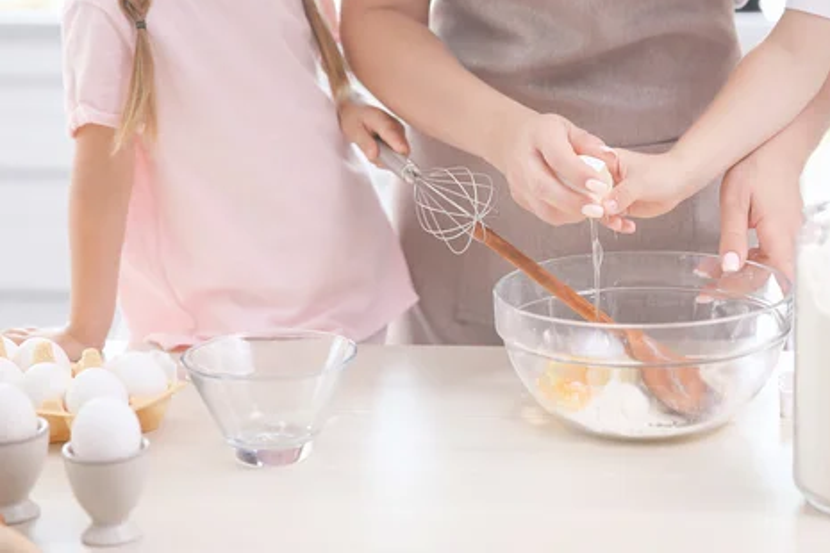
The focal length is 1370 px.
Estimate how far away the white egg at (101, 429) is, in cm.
88.3
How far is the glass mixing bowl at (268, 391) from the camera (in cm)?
103.5
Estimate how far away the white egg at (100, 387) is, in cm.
105.0
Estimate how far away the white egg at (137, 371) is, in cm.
109.5
